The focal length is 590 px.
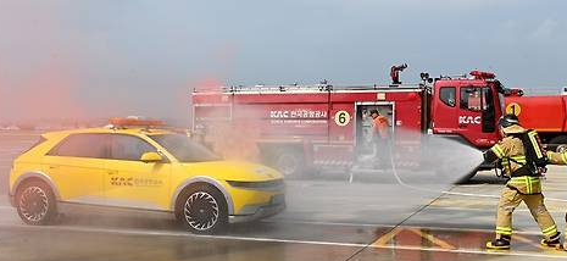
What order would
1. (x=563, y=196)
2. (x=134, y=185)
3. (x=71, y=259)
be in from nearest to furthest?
(x=71, y=259), (x=134, y=185), (x=563, y=196)

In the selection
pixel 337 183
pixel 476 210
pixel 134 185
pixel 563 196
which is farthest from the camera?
pixel 337 183

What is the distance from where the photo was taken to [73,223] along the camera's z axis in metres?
9.12

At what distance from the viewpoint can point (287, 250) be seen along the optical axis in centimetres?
714

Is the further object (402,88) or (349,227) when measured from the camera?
(402,88)

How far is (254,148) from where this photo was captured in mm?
18091

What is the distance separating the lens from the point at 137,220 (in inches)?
373

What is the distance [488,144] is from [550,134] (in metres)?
6.78

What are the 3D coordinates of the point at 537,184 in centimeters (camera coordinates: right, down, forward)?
(319, 68, 736)

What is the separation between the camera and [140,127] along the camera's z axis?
917 centimetres

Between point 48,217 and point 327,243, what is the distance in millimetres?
4252

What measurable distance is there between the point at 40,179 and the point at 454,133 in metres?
11.0

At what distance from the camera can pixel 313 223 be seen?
30.3 ft

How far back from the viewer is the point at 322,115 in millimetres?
17482

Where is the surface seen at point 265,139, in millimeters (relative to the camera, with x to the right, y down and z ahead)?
(-551, 277, 17904)

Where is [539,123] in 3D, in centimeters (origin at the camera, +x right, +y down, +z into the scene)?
(922, -24, 2115)

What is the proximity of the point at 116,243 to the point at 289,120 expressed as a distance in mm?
10504

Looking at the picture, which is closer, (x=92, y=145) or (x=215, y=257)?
(x=215, y=257)

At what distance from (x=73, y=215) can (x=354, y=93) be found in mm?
9742

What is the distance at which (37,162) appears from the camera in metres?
8.95

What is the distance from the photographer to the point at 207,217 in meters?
8.11

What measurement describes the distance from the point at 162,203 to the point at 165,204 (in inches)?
1.6

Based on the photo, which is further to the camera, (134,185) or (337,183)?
(337,183)
